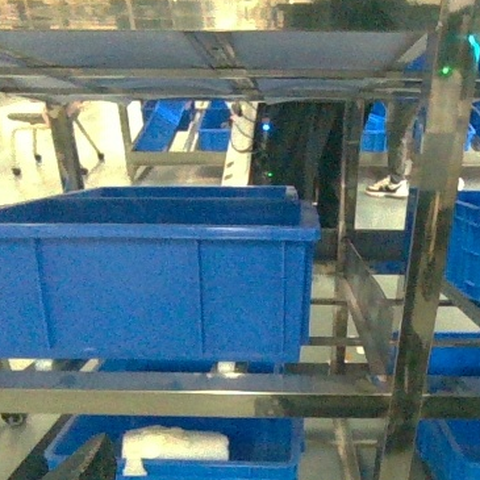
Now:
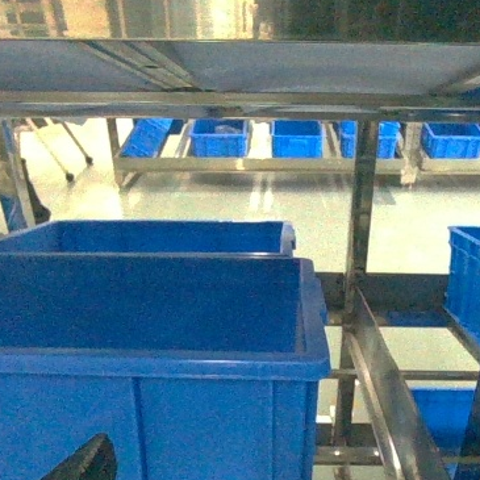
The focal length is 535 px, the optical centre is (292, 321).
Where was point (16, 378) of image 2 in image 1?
[123, 241]
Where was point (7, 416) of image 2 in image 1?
[115, 268]
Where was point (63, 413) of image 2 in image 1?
[151, 265]
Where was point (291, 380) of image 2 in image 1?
[296, 241]
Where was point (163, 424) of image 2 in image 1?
[215, 272]
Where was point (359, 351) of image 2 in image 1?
[348, 288]
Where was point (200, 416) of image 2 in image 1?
[238, 266]
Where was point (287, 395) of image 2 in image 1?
[293, 251]
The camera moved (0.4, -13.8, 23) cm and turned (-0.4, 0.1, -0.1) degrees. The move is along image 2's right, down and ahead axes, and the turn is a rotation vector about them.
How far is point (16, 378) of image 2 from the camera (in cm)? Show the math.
In image 1: (123, 241)
Lens distortion: small
With the camera's turn undone = (123, 241) rotated by (0.4, -0.1, 0.1) degrees = (122, 237)
Parallax in y = 237 − 378 = -141 px
Pixels from centre = 237 − 321 = -84 px
Depth = (focal length × move down − pixels from centre × move ahead) ÷ parallax = (535 × (-13.8) − (-84) × 23) ÷ (-141) = (-7383 − (-1932)) ÷ (-141) = -5451 ÷ (-141) = 38.7 cm
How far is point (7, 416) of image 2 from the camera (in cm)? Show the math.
In image 1: (115, 268)
Lens distortion: small
With the camera's turn undone = (115, 268) rotated by (0.4, -0.1, 0.1) degrees = (114, 264)
Parallax in y = 264 − 416 = -152 px
Pixels from centre = 264 − 321 = -57 px
Depth = (focal length × move down − pixels from centre × move ahead) ÷ parallax = (535 × (-13.8) − (-57) × 23) ÷ (-152) = (-7383 − (-1311)) ÷ (-152) = -6072 ÷ (-152) = 39.9 cm
